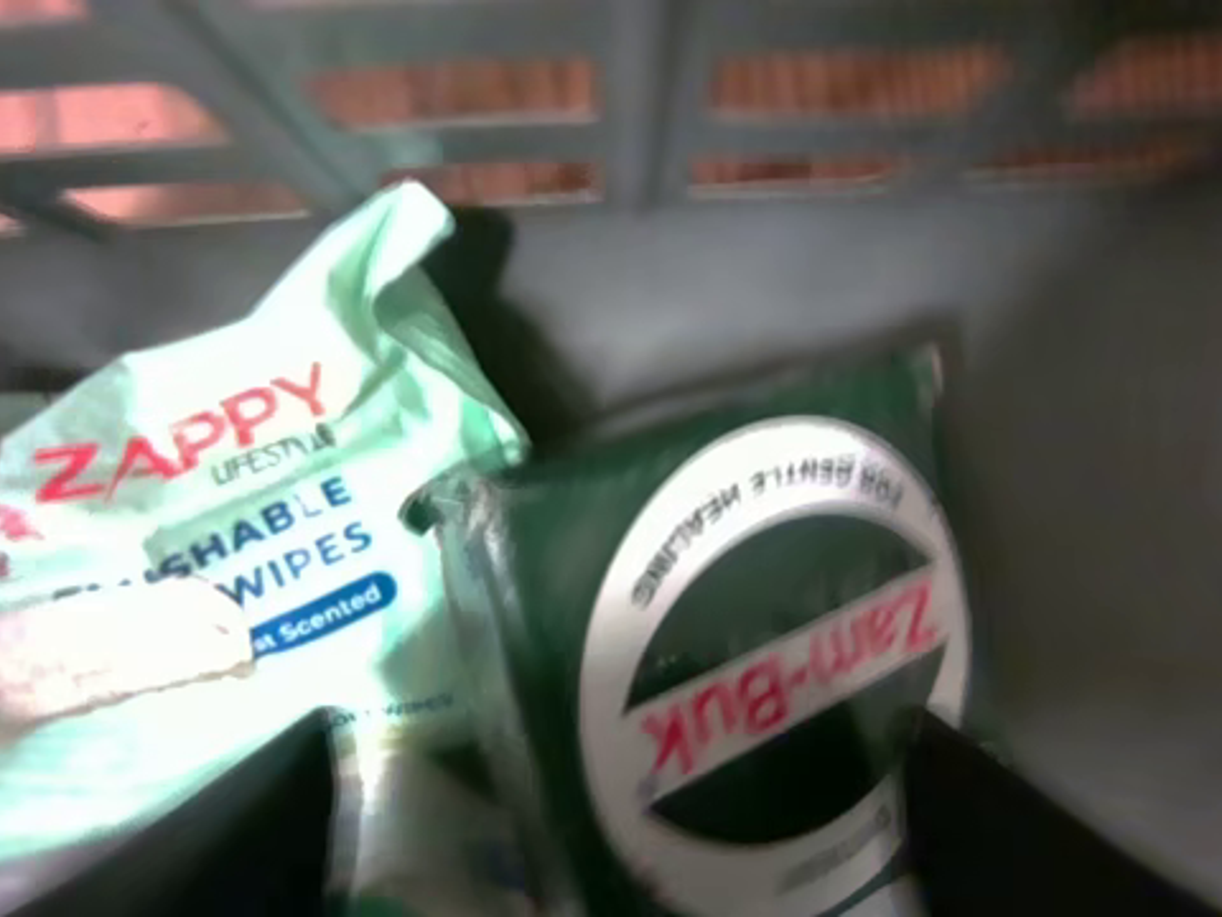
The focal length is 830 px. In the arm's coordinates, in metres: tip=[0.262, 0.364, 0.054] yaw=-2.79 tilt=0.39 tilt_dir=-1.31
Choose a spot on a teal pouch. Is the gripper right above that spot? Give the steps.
Teal pouch: pixel (151, 584)
Going straight down, the gripper lands at: (602, 752)
Gap right in the image ≈ -0.052 m
Gap up in the image ≈ 0.019 m
Image right, in the arm's axes = (cos(yaw), sin(yaw)) = (cos(-2.79), sin(-2.79)) = (-0.939, -0.344)
Image up, in the arm's axes = (-sin(yaw), cos(yaw)) = (0.344, -0.939)
Move = gap right × image right + gap up × image up = -0.052 × (-0.939, -0.344) + 0.019 × (0.344, -0.939) = (0.055, 0.000) m
New position = tip + move = (0.262, 0.364) + (0.055, 0.000) = (0.317, 0.364) m
Distance to move = √(0.055² + 0.000²) = 0.055 m
Lined up (within 0.02 m)? 0.055 ≥ 0.02, so no
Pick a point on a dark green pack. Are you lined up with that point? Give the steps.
Dark green pack: pixel (703, 571)
Going straight down, the gripper lands at: (602, 752)
Gap right in the image ≈ 0.010 m
Gap up in the image ≈ 0.022 m
Image right, in the arm's axes = (cos(yaw), sin(yaw)) = (cos(-2.79), sin(-2.79)) = (-0.939, -0.344)
Image up, in the arm's axes = (-sin(yaw), cos(yaw)) = (0.344, -0.939)
Move = gap right × image right + gap up × image up = 0.010 × (-0.939, -0.344) + 0.022 × (0.344, -0.939) = (-0.002, -0.024) m
New position = tip + move = (0.262, 0.364) + (-0.002, -0.024) = (0.260, 0.340) m
Distance to move = √((-0.002)² + (-0.024)²) = 0.024 m
Lined up (within 0.02 m)? 0.024 ≥ 0.02, so no
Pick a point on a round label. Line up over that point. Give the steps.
Round label: pixel (777, 622)
Going straight down, the gripper lands at: (602, 752)
Gap right in the image ≈ 0.019 m
Gap up in the image ≈ 0.015 m
Image right, in the arm's axes = (cos(yaw), sin(yaw)) = (cos(-2.79), sin(-2.79)) = (-0.939, -0.344)
Image up, in the arm's axes = (-sin(yaw), cos(yaw)) = (0.344, -0.939)
Move = gap right × image right + gap up × image up = 0.019 × (-0.939, -0.344) + 0.015 × (0.344, -0.939) = (-0.013, -0.021) m
New position = tip + move = (0.262, 0.364) + (-0.013, -0.021) = (0.249, 0.343) m
Distance to move = √((-0.013)² + (-0.021)²) = 0.025 m
Lined up to begin with (within 0.02 m)? 0.025 ≥ 0.02, so no
